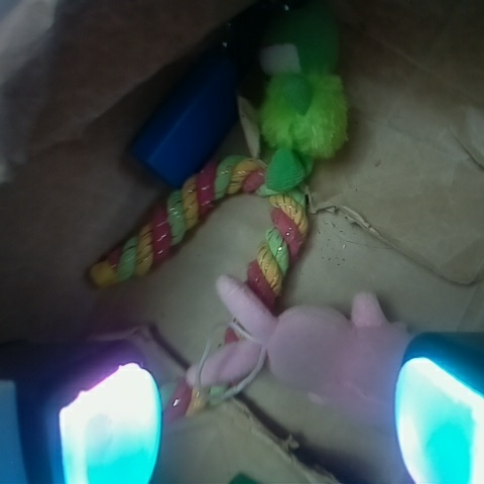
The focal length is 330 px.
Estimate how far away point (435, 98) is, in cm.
18.4
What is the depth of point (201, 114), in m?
0.177
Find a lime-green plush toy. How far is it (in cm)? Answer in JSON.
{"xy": [304, 111], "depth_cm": 15.6}
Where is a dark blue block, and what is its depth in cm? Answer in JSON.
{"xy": [187, 130], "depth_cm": 17.5}
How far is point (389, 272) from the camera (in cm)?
19.5
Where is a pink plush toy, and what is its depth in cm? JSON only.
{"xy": [341, 360], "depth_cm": 14.3}
